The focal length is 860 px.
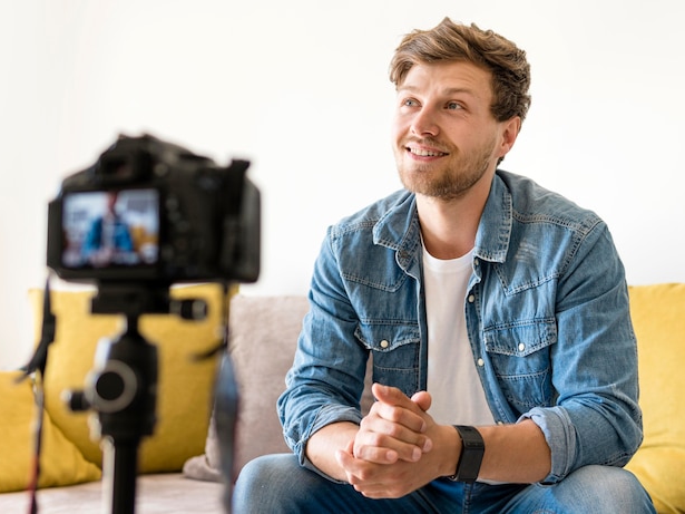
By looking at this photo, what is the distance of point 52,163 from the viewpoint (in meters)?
2.99

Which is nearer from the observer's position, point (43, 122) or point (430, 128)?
point (430, 128)

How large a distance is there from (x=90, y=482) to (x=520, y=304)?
3.83 ft

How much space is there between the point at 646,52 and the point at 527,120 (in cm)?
32

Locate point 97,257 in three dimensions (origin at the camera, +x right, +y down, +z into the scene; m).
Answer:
(-0.22, 0.00, 0.79)

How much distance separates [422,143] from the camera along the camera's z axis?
164cm

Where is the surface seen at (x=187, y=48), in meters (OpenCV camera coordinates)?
(-0.50, -0.67, 2.77)

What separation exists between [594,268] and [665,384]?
1.25ft

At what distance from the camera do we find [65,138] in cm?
300

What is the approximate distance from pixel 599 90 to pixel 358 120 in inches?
27.0

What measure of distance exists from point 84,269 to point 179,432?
1.47m

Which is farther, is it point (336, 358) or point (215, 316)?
point (215, 316)

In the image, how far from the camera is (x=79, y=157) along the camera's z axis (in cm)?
299

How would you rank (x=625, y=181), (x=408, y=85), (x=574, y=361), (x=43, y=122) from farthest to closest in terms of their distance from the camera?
(x=43, y=122), (x=625, y=181), (x=408, y=85), (x=574, y=361)

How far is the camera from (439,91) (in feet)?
5.39

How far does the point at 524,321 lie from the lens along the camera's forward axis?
4.95 feet

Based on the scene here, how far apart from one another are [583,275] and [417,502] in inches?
18.9

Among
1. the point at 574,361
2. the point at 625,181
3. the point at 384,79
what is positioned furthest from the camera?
the point at 384,79

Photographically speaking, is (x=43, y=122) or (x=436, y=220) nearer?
(x=436, y=220)

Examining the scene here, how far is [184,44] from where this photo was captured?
2.78 meters

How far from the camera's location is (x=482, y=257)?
5.08 ft

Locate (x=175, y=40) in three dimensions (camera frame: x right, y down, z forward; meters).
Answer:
(-0.54, -0.70, 2.79)

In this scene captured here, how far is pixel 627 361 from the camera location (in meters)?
1.42
